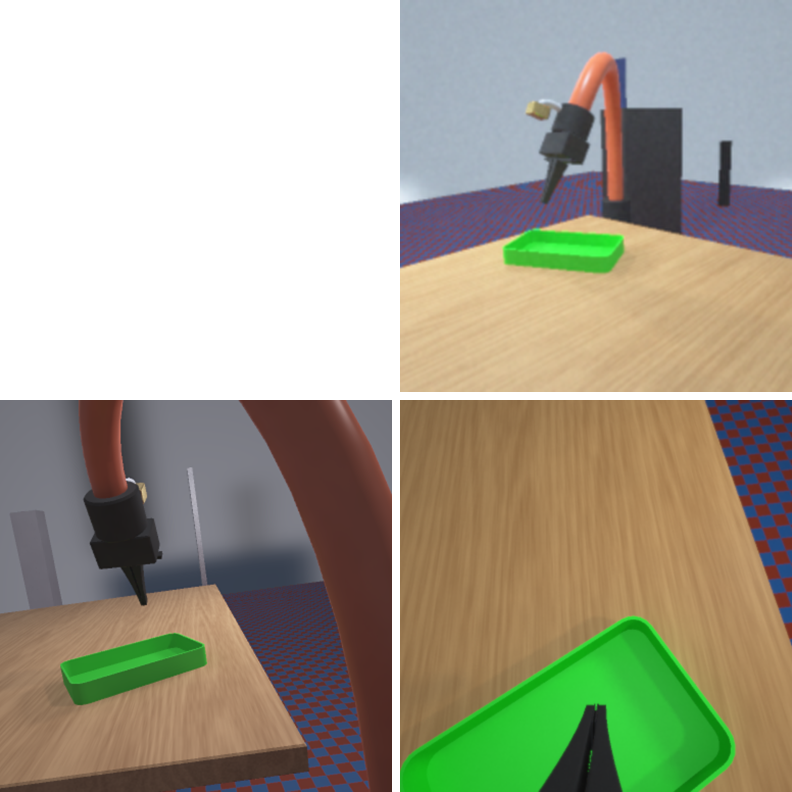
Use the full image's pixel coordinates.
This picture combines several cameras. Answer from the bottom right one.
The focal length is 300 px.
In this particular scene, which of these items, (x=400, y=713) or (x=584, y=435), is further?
(x=584, y=435)

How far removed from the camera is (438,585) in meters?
0.311

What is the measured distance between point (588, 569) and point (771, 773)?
0.756 ft

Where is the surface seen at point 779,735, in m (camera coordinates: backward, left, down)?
(-0.230, -0.145, 0.110)

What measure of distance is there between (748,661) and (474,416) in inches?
17.59

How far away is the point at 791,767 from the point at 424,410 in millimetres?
581

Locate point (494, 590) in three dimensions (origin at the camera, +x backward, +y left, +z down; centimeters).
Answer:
(-30.3, 10.0, -0.6)

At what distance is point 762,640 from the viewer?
0.260 meters

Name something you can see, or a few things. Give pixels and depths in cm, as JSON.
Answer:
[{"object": "tray", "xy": [550, 708], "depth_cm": 25.1}]

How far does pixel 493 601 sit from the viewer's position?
29.8cm

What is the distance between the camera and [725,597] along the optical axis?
0.279 metres

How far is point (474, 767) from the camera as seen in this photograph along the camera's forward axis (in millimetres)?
239

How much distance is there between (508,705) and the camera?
0.255 meters

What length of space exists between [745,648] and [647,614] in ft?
0.299

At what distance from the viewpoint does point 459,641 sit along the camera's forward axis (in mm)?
285

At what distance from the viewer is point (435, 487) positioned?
365mm
